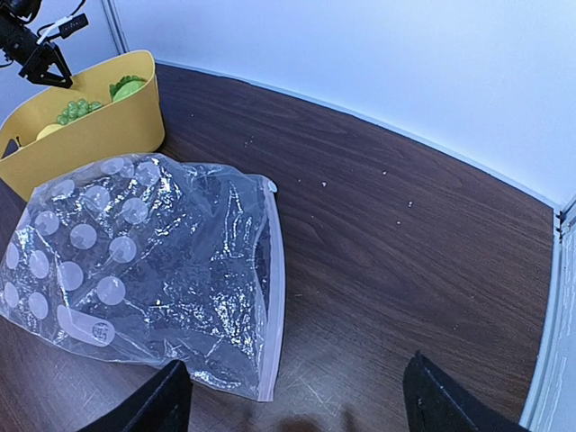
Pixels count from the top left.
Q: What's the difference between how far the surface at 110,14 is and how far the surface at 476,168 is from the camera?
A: 25.9 cm.
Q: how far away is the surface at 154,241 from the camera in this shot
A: 26.6 cm.
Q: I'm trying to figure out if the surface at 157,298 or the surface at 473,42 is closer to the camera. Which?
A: The surface at 157,298.
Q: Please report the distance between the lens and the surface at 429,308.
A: 28.1 cm.
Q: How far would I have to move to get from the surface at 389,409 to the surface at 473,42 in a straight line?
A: 43.5 cm.
